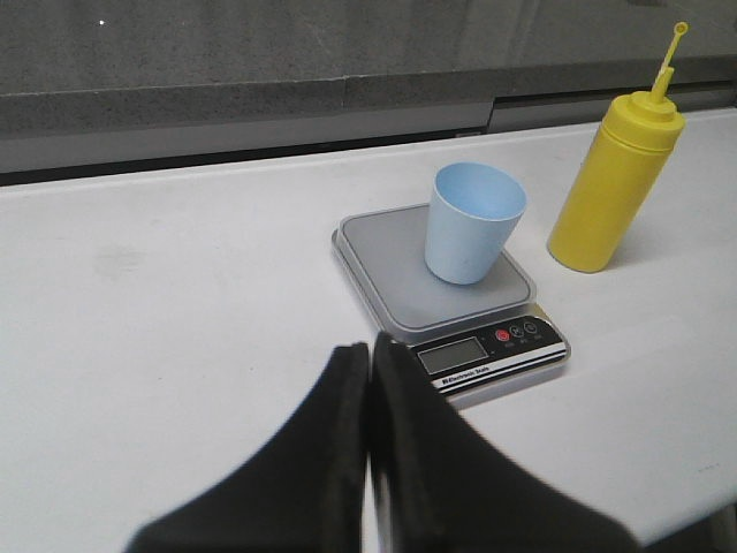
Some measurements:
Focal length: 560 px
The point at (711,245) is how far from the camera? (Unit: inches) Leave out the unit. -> 25.0
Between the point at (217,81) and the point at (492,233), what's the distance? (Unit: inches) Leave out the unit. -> 12.5
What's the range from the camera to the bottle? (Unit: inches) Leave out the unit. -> 19.9
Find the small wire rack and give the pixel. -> Can't see any small wire rack
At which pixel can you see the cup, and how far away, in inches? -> (471,222), 16.5 inches
